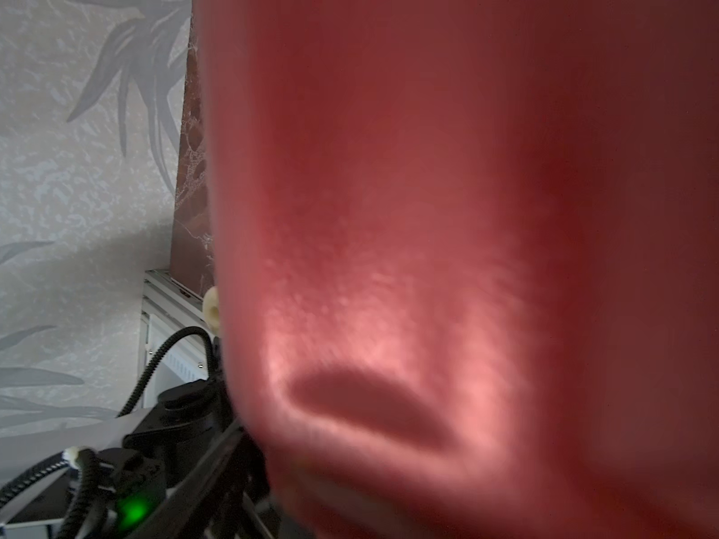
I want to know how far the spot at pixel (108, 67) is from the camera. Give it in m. 0.417 meters
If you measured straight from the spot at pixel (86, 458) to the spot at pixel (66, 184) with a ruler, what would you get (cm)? 38.9 centimeters
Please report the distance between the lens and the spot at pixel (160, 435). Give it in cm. 27.0 centimeters
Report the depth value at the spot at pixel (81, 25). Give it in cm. 38.3 centimeters
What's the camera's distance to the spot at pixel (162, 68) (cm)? 46.8 centimeters
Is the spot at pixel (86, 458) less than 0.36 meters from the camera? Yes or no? yes
